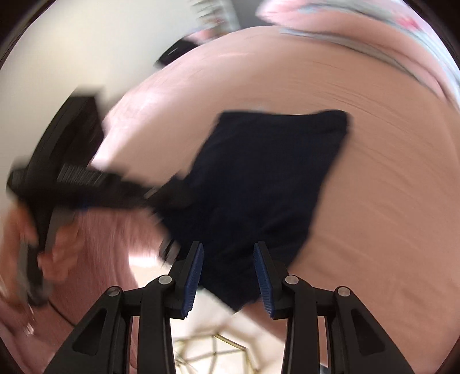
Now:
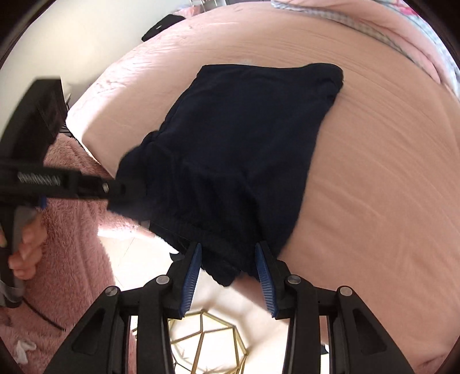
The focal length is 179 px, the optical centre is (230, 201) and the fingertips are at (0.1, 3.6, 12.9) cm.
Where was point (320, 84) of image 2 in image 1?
[327, 132]
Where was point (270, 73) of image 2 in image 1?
[283, 122]
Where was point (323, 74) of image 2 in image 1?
[330, 120]
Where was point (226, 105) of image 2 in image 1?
[242, 158]
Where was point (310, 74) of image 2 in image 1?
[319, 121]
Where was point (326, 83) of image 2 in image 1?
[333, 131]
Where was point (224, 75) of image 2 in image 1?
[241, 125]
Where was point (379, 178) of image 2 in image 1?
[375, 227]
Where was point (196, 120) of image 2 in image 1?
[216, 173]
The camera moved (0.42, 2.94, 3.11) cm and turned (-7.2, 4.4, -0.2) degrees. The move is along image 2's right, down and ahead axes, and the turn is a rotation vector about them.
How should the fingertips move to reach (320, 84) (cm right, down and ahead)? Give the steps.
Same point in image 1: (327, 132)
Lens distortion: too large to triangulate
Estimated depth ≈ 16.4 cm
Right of the camera ≈ 11.0 cm
Down from the camera ≈ -14.3 cm
From the fingertips = (right, down, depth) - fingertips = (11.0, -14.3, 16.4) - (0.1, 3.6, 12.9) = (10.9, -17.9, 3.5) cm
If I closed now, would that point be between the fingertips? no
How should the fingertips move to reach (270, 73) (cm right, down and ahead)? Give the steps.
Same point in image 1: (283, 122)
Lens distortion: too large to triangulate
Estimated depth ≈ 18.4 cm
Right of the camera ≈ 5.3 cm
Down from the camera ≈ -16.6 cm
From the fingertips = (right, down, depth) - fingertips = (5.3, -16.6, 18.4) - (0.1, 3.6, 12.9) = (5.2, -20.2, 5.5) cm
If I closed now, would that point be between the fingertips? no
